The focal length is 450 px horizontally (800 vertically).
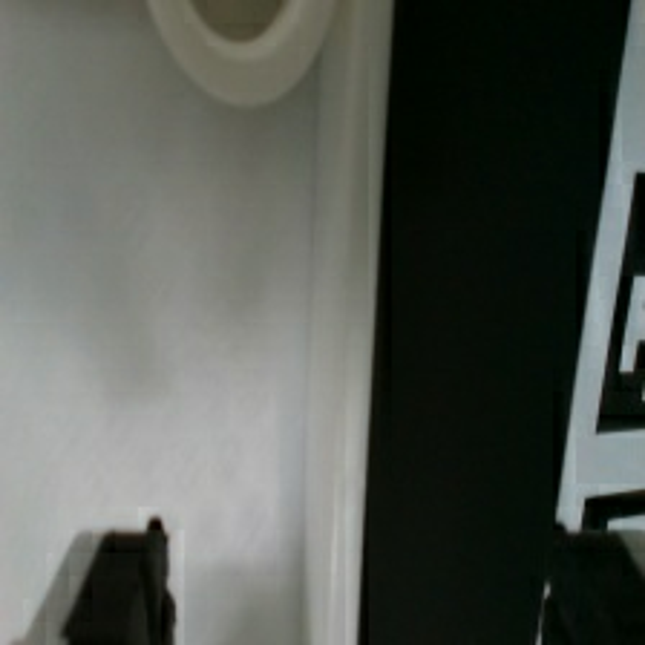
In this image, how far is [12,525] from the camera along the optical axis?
3.94 inches

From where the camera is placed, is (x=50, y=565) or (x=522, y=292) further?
(x=522, y=292)

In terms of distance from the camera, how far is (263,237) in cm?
10.6

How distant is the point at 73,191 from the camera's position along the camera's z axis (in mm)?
94

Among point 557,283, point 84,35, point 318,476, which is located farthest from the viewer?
point 557,283

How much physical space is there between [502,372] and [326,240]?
61 millimetres

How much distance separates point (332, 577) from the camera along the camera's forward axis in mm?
106

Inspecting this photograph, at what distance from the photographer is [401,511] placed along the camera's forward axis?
0.438ft

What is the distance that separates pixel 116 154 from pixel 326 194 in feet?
0.150

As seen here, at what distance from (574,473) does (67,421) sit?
0.482 ft

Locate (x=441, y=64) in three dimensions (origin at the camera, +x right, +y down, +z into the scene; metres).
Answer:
(0.029, -0.035, 0.114)

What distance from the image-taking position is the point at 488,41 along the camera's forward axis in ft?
0.380

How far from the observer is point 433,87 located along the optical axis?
0.114 meters

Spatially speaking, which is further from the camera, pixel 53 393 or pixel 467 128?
pixel 467 128

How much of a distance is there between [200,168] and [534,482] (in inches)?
4.52

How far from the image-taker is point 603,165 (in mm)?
132

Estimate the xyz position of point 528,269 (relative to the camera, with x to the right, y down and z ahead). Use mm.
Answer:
(58, -8, 131)

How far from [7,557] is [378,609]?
9.6 centimetres

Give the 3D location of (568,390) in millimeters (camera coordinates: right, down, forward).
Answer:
(76, 13, 143)

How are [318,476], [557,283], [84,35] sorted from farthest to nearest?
[557,283], [318,476], [84,35]

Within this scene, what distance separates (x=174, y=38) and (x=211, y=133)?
0.015m

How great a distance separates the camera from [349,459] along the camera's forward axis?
4.07 inches
